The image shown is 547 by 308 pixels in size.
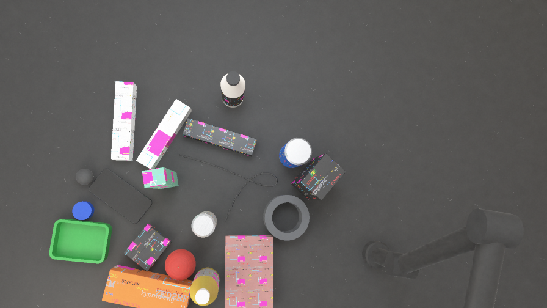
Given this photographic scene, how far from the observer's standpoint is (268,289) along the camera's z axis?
101.7 cm

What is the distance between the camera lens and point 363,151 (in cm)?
110.8

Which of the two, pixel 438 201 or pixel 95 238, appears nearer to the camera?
pixel 95 238

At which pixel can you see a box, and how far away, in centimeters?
(159, 178), 84.6 centimeters

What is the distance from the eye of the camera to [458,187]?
44.35 inches

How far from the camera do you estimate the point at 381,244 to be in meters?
1.05

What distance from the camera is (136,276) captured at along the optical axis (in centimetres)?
95.5

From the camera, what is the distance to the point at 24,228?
100.0 centimetres

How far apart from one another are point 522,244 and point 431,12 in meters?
0.70

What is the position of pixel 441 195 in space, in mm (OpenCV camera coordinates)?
(461, 113, 1119)

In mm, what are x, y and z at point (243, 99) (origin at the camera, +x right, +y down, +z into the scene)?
(-80, -144, 1078)

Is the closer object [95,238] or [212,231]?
[212,231]

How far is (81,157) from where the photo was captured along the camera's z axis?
103.0cm

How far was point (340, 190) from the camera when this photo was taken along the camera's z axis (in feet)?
3.58

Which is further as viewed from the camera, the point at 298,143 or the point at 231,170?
the point at 231,170

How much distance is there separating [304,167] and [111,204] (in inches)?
19.66

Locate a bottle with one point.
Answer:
(204,286)

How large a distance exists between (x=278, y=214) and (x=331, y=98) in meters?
0.35

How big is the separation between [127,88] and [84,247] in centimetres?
40.7
